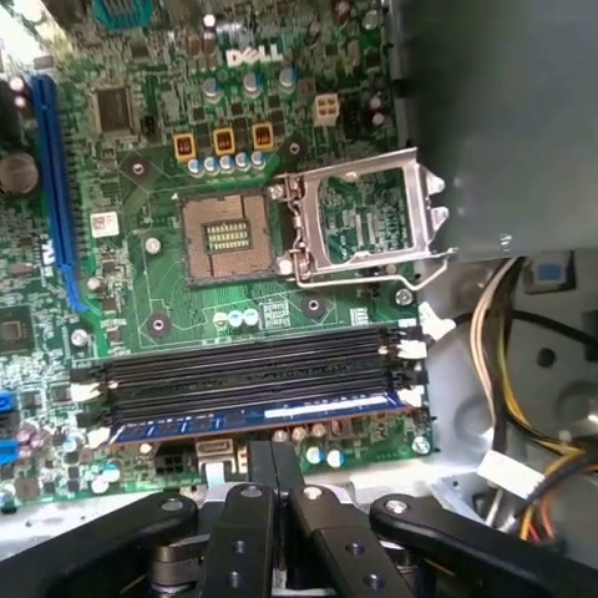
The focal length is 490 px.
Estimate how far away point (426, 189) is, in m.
0.209
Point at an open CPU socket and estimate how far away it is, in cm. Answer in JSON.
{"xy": [224, 234], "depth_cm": 23.5}
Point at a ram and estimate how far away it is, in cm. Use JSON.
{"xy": [259, 415], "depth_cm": 22.1}
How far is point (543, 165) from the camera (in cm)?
14.2
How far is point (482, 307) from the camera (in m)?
0.229
